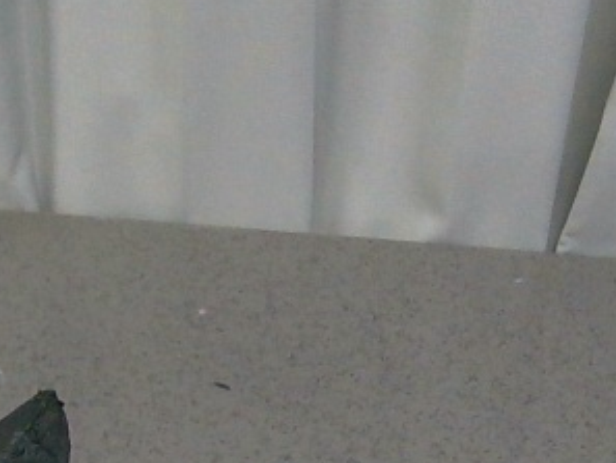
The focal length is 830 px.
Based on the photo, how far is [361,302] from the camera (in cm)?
58.7

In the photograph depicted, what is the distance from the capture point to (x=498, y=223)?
642 mm

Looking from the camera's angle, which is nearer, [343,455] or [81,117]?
[343,455]

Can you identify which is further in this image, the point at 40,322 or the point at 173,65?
the point at 173,65

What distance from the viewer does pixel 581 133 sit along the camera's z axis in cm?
61.1

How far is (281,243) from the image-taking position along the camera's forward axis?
2.133 feet

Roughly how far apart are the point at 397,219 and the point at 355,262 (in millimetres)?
53

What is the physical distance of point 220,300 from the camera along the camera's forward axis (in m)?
0.58

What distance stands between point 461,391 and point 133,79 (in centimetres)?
32.3

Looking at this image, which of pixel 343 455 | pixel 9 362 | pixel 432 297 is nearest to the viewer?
pixel 343 455

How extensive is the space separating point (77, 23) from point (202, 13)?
91 millimetres

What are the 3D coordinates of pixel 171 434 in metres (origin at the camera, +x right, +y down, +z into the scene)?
(-0.078, 0.116, 0.470)

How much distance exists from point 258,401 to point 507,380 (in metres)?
0.16

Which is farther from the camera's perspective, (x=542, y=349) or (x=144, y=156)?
(x=144, y=156)

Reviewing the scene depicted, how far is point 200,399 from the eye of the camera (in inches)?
19.47

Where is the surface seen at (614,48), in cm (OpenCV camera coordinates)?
(21.5, -12.7, 57.7)

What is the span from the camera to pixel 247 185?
646 mm

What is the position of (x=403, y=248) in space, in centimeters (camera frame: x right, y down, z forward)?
(7.5, 1.3, 65.0)

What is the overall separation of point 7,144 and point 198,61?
179mm

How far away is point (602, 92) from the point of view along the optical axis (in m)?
0.59

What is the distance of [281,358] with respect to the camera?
0.53m

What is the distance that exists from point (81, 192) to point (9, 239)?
68mm

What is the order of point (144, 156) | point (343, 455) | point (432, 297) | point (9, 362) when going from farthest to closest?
point (144, 156) > point (432, 297) > point (9, 362) > point (343, 455)
